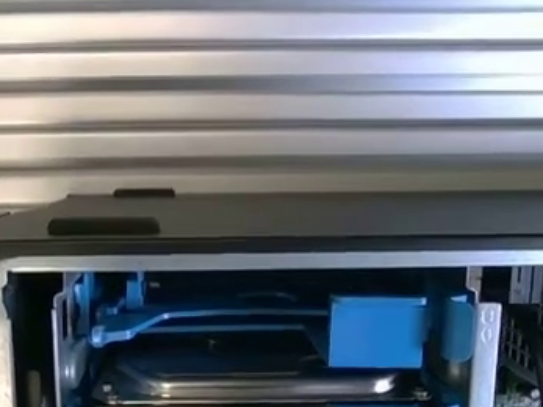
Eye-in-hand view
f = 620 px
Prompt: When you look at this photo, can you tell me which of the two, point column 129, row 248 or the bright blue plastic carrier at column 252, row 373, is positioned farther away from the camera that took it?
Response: the bright blue plastic carrier at column 252, row 373

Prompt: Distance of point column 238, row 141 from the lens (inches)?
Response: 12.8 inches

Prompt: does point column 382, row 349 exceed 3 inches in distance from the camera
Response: yes

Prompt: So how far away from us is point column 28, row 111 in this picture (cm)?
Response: 30.9 centimeters

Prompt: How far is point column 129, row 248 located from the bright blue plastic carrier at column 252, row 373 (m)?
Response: 0.059 meters

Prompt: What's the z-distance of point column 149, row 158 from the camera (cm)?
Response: 31.9 centimeters

